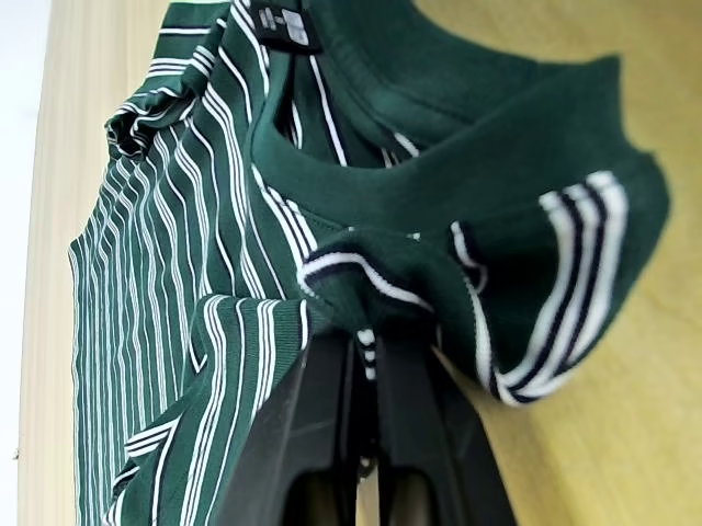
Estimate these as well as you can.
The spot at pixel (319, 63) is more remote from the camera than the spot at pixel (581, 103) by 1.9 inches.
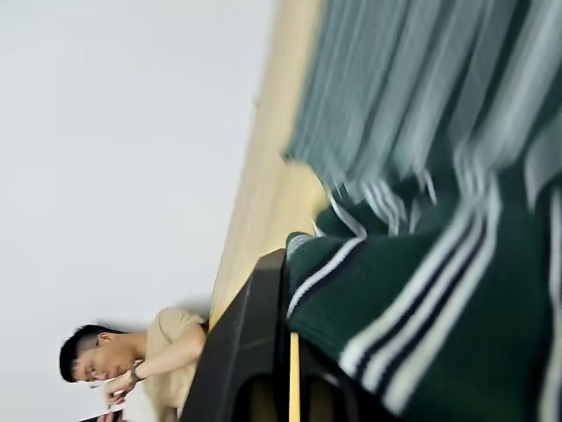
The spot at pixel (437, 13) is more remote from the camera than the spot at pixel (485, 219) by 3.5 inches.
